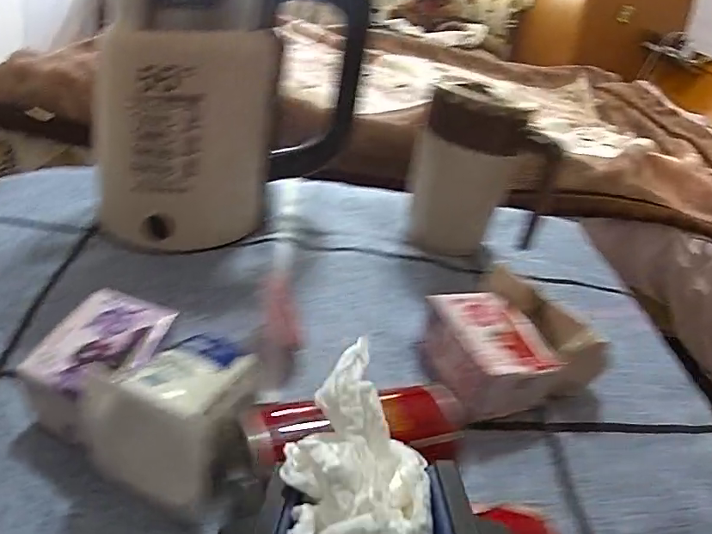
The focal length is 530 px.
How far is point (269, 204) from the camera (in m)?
0.432
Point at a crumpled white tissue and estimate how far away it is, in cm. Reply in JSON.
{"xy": [360, 517], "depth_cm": 9.2}
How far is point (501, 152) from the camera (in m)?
0.373
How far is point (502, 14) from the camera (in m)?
2.396
